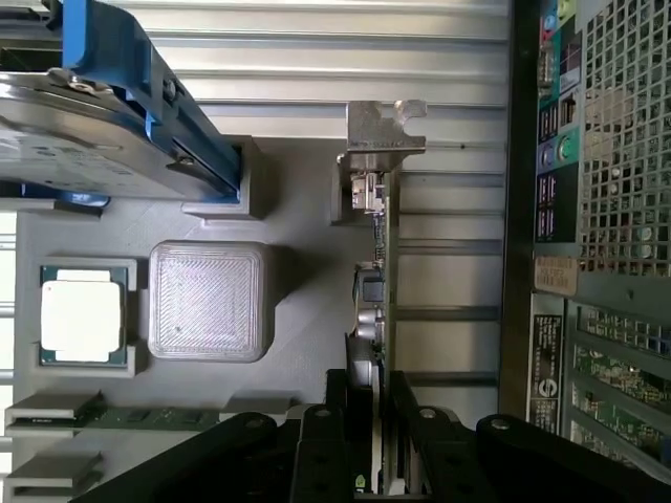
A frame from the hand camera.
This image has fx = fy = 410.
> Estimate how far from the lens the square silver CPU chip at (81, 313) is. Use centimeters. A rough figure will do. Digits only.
22
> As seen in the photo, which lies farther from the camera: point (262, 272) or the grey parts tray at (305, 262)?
grey parts tray at (305, 262)
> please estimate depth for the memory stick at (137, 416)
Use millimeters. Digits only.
223
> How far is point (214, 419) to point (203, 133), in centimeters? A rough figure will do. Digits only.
16
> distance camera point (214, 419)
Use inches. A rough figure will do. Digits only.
9
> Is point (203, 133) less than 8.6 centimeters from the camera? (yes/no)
No
